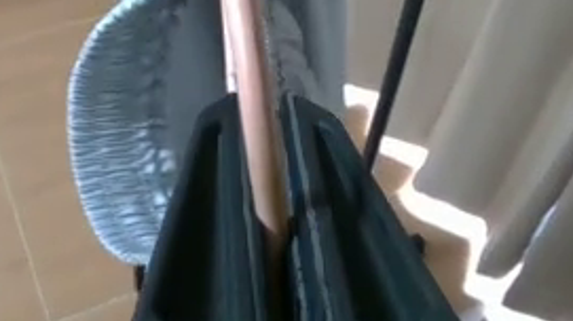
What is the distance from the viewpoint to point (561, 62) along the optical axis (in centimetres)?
94.1

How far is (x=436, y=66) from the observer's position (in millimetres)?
1192

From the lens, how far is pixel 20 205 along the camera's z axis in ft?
4.752

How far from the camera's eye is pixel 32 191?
147.4cm

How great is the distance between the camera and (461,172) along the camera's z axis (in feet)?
4.067

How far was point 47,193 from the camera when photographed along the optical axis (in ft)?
4.829

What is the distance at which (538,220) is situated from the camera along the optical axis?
1145 mm

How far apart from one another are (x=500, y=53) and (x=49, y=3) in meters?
1.312

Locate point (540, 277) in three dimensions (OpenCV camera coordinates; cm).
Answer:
(41.3, 19.3, 118.5)

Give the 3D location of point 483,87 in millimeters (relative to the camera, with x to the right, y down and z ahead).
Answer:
(304, -114, 1111)

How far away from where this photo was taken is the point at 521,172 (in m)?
1.107

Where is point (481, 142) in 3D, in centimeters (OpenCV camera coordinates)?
(31.2, -2.9, 115.6)

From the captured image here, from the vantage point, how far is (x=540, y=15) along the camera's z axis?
36.85 inches
